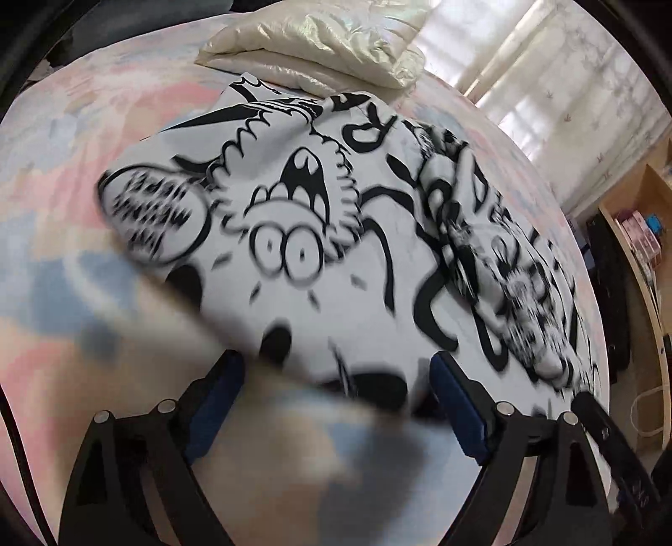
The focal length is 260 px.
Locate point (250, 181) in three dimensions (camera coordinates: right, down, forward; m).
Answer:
(-0.041, -0.051, 0.116)

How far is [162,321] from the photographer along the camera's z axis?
0.275 feet

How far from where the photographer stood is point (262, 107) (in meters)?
0.12

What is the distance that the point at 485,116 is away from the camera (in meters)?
0.84

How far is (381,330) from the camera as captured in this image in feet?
0.38

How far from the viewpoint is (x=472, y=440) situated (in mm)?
63

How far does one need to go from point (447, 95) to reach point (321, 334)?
939mm

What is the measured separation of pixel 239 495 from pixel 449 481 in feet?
0.34

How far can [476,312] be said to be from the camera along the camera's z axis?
162mm

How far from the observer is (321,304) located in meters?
0.11

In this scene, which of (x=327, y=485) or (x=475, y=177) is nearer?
(x=327, y=485)

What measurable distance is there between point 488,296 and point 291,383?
143 mm

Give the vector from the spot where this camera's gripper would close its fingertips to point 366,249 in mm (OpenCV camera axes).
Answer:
(17, -54, 7)

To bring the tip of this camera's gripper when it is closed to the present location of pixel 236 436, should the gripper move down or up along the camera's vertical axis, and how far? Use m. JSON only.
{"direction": "down", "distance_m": 0.020}

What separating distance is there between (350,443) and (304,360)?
0.132 feet

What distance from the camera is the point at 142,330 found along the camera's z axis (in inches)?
3.07

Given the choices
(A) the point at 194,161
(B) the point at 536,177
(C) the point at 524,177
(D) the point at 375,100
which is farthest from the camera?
(B) the point at 536,177

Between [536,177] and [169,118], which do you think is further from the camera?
[536,177]

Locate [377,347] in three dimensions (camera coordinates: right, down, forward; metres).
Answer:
(0.019, 0.027, 0.110)

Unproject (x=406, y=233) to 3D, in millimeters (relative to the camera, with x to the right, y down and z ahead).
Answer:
(48, -34, 166)

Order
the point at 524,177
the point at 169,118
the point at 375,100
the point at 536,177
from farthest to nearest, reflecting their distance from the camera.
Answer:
the point at 536,177 > the point at 524,177 > the point at 375,100 > the point at 169,118

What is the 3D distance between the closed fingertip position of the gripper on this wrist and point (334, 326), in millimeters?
30

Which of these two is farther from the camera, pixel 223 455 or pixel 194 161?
pixel 194 161

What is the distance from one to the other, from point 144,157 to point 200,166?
0.03 meters

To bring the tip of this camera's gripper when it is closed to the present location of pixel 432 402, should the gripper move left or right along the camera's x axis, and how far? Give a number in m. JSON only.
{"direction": "right", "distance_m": 0.048}

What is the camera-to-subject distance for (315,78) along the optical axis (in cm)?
23.7

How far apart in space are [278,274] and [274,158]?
0.235ft
